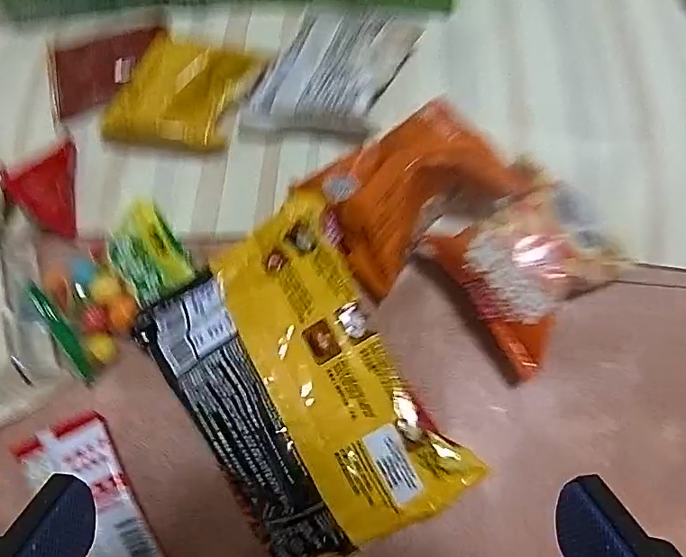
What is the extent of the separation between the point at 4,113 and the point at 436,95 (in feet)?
0.959

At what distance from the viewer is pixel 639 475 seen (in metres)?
0.284

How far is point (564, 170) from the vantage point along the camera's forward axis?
1.035 feet

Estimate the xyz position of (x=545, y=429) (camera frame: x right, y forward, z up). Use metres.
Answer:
(0.112, 0.283, -0.081)

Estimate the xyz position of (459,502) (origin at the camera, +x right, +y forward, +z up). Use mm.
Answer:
(62, 272, -117)

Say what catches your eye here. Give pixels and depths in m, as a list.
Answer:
- cream striped cloth (555, 5): 0.354 m
- yellow-and-black bag (312, 375): 0.263 m
- red-and-white packet (118, 537): 0.261 m

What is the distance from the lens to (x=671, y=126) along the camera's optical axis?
32.9cm

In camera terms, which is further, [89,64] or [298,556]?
[89,64]

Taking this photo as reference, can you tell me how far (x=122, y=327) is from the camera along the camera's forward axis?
0.927 feet

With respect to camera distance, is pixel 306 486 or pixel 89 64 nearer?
pixel 306 486

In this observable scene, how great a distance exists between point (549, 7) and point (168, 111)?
27.6 cm

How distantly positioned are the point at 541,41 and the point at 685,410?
0.260 meters

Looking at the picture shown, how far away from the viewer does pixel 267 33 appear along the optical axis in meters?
0.336

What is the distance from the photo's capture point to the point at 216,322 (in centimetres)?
27.6

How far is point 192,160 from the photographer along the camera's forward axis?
0.318 metres

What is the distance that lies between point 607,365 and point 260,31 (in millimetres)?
296

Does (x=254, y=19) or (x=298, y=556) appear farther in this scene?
(x=254, y=19)

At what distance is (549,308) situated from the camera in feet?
0.918
